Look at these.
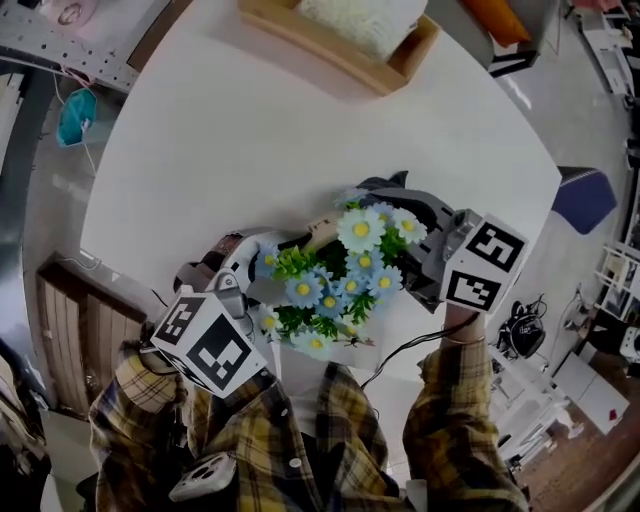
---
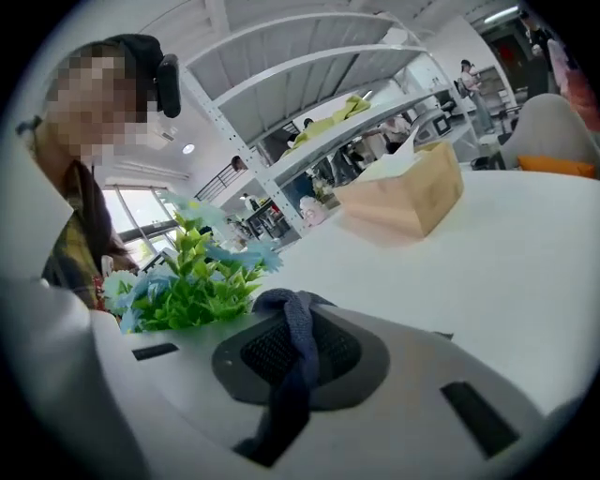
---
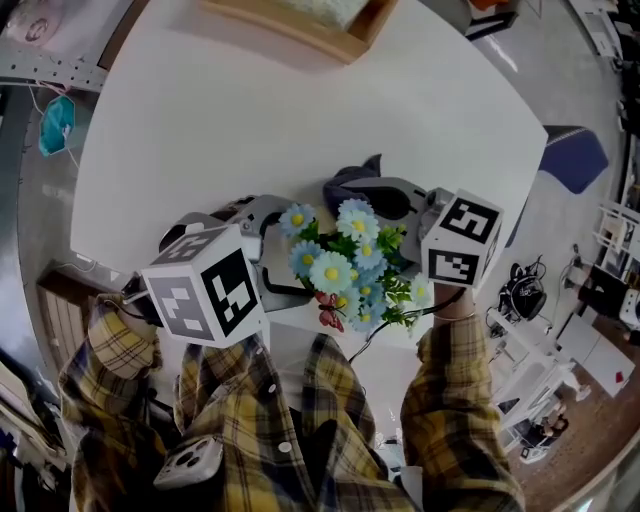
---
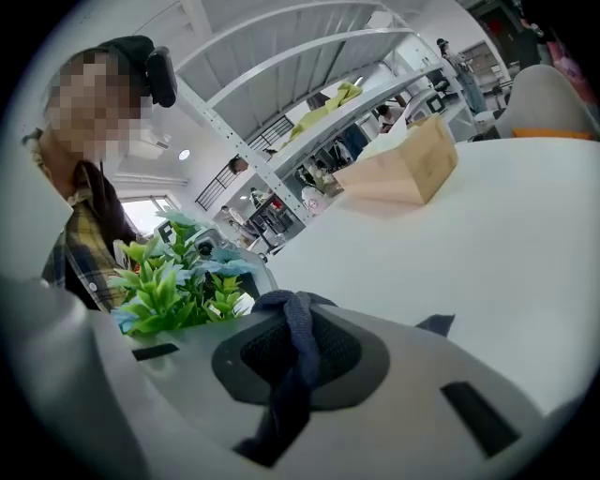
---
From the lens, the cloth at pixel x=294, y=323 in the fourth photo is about 71 mm away.
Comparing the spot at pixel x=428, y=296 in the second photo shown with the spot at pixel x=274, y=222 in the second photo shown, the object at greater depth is the spot at pixel x=274, y=222 in the second photo shown.
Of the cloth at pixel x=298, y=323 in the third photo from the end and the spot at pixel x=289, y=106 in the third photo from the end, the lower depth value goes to the cloth at pixel x=298, y=323 in the third photo from the end.
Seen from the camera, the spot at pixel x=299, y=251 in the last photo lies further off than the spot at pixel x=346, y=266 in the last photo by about 169 mm.
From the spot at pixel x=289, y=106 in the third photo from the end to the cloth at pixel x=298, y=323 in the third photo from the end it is 1281 mm.
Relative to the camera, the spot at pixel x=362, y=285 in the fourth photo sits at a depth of 143 mm.
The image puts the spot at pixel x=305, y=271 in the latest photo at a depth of 259 mm.
